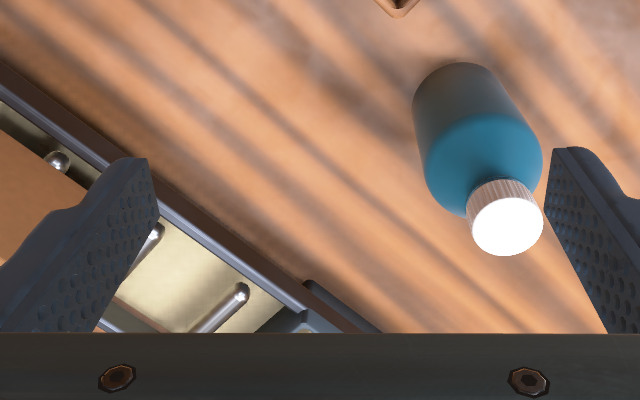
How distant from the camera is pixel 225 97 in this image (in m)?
0.36

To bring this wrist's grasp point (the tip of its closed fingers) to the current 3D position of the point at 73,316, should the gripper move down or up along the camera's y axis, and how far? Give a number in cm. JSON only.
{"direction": "down", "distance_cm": 2.9}

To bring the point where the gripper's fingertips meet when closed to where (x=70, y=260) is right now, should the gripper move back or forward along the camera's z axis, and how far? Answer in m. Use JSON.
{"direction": "back", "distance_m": 0.043}

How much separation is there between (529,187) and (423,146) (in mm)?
56

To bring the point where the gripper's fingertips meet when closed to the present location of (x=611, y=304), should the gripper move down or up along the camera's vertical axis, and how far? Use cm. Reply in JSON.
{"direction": "down", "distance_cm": 2.6}

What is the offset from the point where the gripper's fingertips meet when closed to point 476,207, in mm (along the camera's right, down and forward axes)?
(56, 8, 68)

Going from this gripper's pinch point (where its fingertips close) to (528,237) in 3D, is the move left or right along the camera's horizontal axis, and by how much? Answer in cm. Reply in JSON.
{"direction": "right", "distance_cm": 7.6}

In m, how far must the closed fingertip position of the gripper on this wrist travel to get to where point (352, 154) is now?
0.21

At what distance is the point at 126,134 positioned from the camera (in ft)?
1.23

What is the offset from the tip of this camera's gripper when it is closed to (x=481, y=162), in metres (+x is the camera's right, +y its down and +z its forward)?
(0.063, -0.012, 0.086)

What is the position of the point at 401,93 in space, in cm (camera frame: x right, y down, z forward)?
(4.9, -6.5, 34.9)

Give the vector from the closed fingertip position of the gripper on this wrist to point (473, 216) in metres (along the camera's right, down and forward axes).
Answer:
(0.054, 0.011, 0.067)

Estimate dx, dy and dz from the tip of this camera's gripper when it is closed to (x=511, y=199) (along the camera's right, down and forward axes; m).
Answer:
(0.067, 0.004, 0.059)

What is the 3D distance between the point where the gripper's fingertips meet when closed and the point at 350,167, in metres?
0.21

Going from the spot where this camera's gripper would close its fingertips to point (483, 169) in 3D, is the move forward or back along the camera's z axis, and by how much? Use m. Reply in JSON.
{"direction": "forward", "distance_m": 0.085}

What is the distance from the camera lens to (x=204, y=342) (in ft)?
0.25

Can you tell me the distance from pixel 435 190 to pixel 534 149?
48 mm

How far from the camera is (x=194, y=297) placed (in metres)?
0.42

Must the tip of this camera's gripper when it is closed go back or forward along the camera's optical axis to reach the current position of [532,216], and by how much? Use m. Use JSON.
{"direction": "forward", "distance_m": 0.062}

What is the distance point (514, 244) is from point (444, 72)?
0.425 feet
